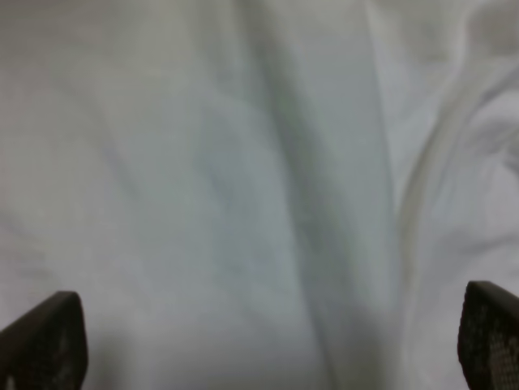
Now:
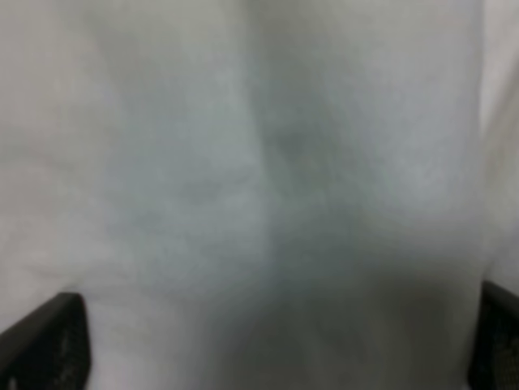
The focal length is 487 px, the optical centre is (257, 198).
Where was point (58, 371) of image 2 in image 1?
on the gripper
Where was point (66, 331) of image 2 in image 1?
on the gripper
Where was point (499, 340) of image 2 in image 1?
on the gripper
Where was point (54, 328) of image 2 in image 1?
on the gripper
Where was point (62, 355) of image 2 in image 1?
on the gripper
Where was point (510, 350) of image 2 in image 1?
on the gripper
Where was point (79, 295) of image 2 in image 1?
on the gripper
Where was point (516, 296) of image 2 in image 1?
on the gripper
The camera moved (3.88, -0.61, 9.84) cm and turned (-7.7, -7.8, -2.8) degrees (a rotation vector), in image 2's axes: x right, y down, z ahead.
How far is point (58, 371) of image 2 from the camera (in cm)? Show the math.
Match in image 1: it moves with the camera, so can't triangulate
Estimated depth ≈ 10.4 cm
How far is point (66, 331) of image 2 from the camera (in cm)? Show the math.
Match in image 1: it moves with the camera, so can't triangulate
Estimated depth ≈ 10.7 cm
